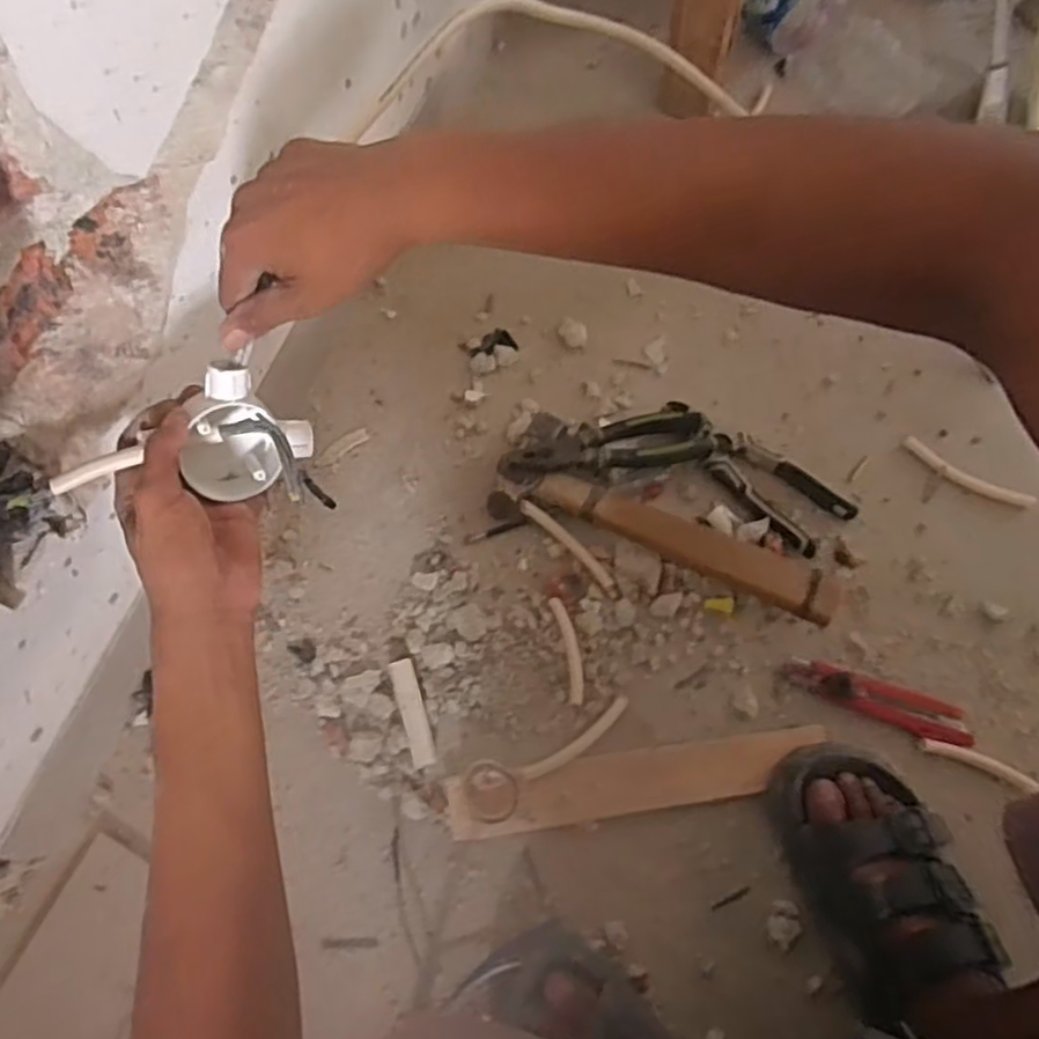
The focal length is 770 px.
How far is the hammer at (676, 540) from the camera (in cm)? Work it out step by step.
Opposite edges: (507, 453), (841, 598)
True size parallel to the image plane ≈ 32.3 cm
Apparent size = √((841 - 507)² + (598 - 453)²) = 364 px
Depth = focal length · true size / apparent size = 770 · 32.3 / 364 = 68.3 cm
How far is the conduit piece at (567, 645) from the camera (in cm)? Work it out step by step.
Opposite edges: (557, 597), (580, 707)
True size parallel to the image plane ≈ 9.7 cm
Apparent size = √((580 - 557)² + (707 - 597)²) = 112 px
Depth = focal length · true size / apparent size = 770 · 9.7 / 112 = 66.7 cm
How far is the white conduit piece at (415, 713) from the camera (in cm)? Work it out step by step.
Opposite edges: (398, 659), (427, 768)
True size parallel to the image plane ≈ 9.5 cm
Apparent size = √((427 - 398)² + (768 - 659)²) = 113 px
Depth = focal length · true size / apparent size = 770 · 9.5 / 113 = 64.7 cm
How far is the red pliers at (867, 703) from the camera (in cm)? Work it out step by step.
Opposite edges: (783, 664), (975, 740)
True size parallel to the image plane ≈ 17.4 cm
Apparent size = √((975 - 783)² + (740 - 664)²) = 206 px
Depth = focal length · true size / apparent size = 770 · 17.4 / 206 = 65.0 cm
